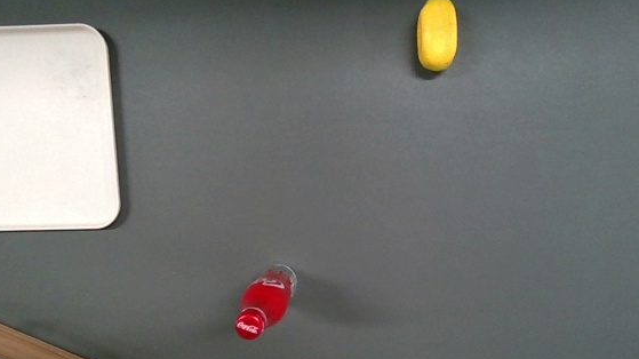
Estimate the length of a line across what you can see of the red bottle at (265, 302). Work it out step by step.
Real size ≈ 5.6 cm
Opposite edges: (249, 286), (281, 318)
Size in pixels = sqrt((281 - 249)^2 + (318 - 286)^2) = 45 px
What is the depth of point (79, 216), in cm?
60.6
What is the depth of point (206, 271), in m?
0.613
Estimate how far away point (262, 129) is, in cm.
58.9
